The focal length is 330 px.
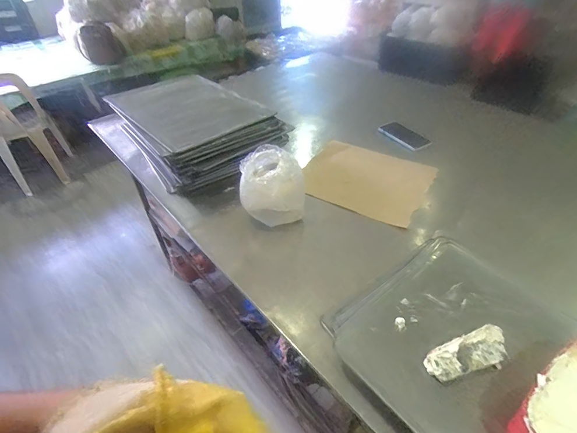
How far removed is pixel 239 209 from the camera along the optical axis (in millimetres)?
799

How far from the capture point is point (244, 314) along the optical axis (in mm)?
1075

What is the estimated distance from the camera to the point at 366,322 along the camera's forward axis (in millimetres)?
518

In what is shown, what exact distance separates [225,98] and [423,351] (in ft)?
2.989

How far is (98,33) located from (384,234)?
8.410 feet

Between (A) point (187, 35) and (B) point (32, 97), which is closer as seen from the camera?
(B) point (32, 97)

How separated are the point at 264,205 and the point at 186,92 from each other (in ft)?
1.763

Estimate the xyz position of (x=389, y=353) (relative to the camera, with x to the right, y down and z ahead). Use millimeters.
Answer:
(152, 206, 495)

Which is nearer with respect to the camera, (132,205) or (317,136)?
(317,136)

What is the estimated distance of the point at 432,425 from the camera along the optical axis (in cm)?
43.7

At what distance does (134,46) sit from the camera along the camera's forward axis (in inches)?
93.81

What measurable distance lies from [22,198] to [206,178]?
86.07 inches

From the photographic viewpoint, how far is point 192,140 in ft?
2.850

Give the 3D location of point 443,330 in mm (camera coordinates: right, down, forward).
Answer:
(245, 179, 519)

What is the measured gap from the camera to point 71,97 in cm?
218.7

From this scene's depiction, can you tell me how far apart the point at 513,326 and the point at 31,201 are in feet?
9.386

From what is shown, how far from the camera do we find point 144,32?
7.670ft

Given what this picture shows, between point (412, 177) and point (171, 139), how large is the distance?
0.653 metres

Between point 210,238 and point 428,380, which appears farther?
point 210,238

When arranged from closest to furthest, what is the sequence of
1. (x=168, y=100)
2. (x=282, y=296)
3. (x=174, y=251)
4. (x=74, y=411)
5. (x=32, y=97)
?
(x=74, y=411), (x=282, y=296), (x=168, y=100), (x=174, y=251), (x=32, y=97)

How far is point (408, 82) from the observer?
1688 millimetres

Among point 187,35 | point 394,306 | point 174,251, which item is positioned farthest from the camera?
point 187,35

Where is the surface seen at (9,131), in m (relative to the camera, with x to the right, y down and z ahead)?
(-1.790, -0.547, 2.111)
